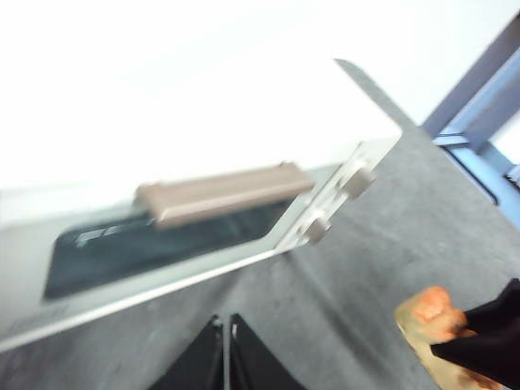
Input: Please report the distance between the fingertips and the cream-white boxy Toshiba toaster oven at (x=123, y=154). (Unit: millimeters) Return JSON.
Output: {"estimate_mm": 137}
